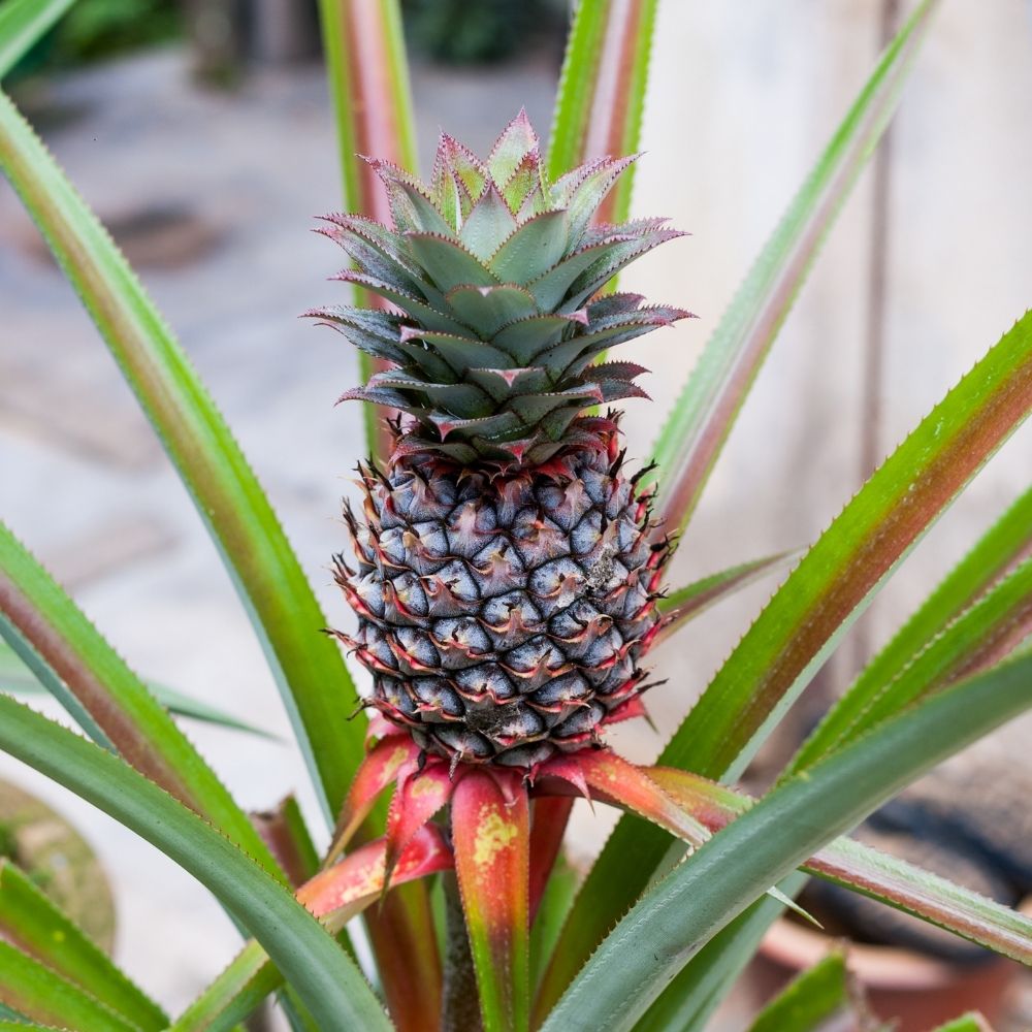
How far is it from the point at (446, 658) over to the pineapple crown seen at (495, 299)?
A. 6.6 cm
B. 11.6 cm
B
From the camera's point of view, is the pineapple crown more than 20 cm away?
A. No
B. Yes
B
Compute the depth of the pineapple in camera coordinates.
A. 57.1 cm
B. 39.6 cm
A
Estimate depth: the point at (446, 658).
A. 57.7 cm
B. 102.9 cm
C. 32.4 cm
A
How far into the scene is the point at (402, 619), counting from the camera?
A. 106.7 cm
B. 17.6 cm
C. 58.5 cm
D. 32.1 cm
C
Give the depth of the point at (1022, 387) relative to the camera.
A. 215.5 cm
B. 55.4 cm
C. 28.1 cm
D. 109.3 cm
B
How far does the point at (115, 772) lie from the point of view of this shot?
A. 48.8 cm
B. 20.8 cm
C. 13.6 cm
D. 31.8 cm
A
